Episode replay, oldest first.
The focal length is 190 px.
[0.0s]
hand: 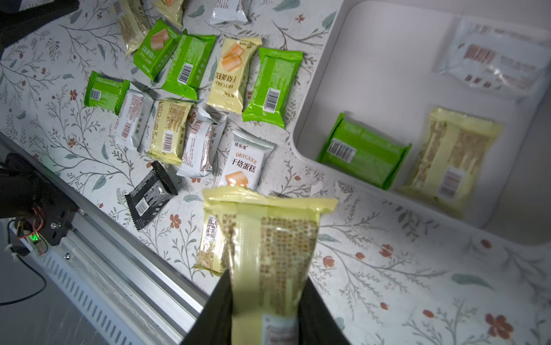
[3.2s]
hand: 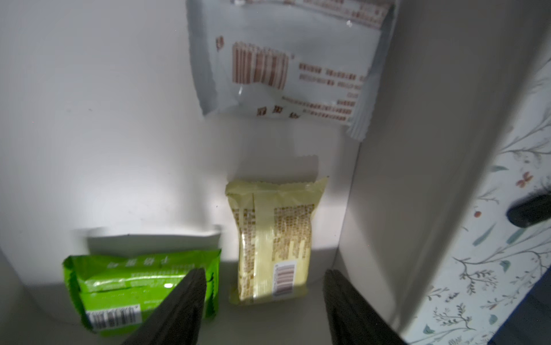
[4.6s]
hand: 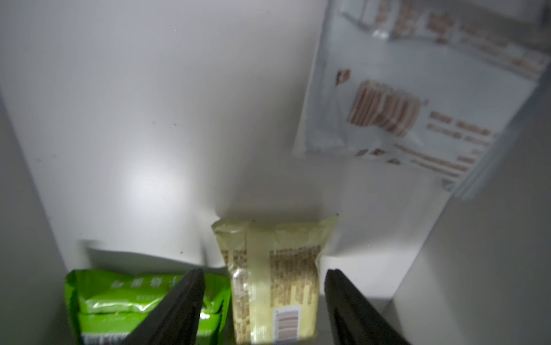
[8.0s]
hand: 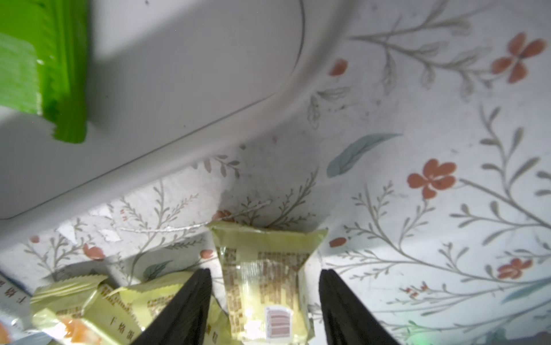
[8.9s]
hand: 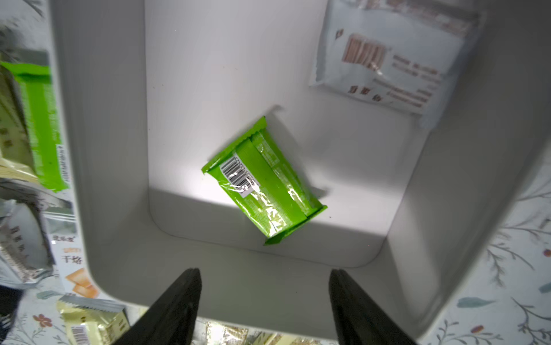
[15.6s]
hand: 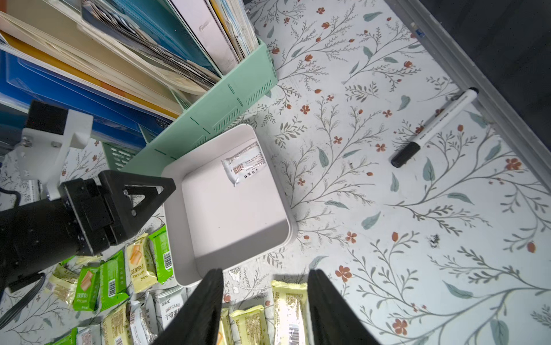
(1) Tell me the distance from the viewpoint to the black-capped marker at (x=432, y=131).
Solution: 269 millimetres
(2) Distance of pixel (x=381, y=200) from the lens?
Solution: 278 millimetres
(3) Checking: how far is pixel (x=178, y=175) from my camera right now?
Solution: 371 millimetres
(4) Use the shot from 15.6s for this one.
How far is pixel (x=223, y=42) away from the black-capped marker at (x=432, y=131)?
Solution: 361 millimetres
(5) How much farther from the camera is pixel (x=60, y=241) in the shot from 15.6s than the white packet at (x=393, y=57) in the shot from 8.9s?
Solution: 79 millimetres
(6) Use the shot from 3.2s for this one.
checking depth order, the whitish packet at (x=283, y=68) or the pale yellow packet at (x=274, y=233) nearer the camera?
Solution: the whitish packet
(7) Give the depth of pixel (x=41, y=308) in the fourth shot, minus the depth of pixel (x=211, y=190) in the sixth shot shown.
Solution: -253 millimetres
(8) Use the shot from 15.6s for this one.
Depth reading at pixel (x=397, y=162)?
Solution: 275 millimetres
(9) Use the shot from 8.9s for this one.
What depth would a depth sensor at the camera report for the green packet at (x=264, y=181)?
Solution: 126 millimetres
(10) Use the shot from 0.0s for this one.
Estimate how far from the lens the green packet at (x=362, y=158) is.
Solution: 189 millimetres
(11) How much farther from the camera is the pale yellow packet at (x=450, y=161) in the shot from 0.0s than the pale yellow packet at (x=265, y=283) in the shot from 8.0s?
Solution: 77 millimetres
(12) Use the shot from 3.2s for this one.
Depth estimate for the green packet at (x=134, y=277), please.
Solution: 97 millimetres
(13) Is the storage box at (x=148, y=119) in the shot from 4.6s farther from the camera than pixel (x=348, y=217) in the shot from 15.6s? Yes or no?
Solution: no
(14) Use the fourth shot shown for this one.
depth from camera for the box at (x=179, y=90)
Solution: 72 millimetres
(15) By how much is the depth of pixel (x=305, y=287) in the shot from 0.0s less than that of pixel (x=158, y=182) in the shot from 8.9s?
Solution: 66 millimetres
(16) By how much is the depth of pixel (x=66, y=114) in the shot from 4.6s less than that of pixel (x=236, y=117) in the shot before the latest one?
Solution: 60 millimetres
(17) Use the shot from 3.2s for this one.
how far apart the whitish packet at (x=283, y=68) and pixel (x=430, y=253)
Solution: 85 millimetres
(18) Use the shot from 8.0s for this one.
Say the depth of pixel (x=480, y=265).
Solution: 105 millimetres
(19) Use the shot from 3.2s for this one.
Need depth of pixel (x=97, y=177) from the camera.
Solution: 89 millimetres
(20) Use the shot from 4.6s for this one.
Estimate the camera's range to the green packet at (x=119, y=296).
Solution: 88 millimetres
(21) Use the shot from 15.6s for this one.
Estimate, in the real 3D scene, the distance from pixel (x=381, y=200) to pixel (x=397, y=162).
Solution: 55 millimetres
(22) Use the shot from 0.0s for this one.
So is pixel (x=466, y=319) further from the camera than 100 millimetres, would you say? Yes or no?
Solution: yes
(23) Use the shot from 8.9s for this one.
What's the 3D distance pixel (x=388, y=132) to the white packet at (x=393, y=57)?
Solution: 44 millimetres
